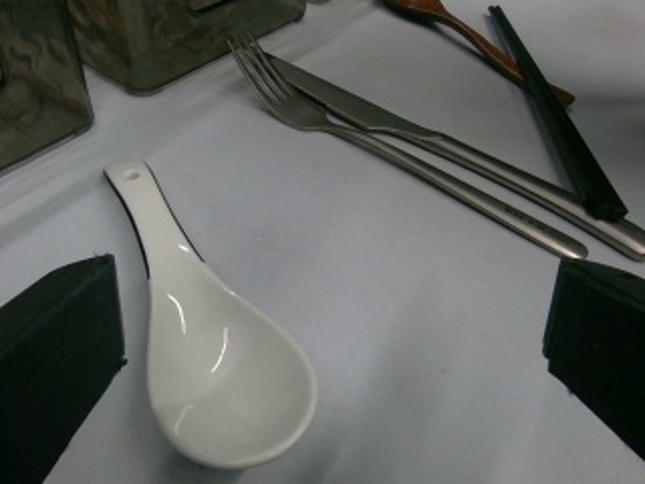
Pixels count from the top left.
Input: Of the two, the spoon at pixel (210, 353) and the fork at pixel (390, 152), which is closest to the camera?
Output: The spoon is closer.
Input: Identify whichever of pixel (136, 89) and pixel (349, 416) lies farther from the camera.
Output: Pixel (136, 89), it's more distant.
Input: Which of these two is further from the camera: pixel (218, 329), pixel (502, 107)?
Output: It's pixel (502, 107).
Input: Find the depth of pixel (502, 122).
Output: Pixel (502, 122) sits about 25.5cm away.
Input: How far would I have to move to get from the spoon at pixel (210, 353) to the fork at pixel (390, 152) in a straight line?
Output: ~13.2cm
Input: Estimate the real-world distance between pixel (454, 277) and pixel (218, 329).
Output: approx 9.5cm
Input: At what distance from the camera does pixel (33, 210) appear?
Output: The depth is 15.9cm.
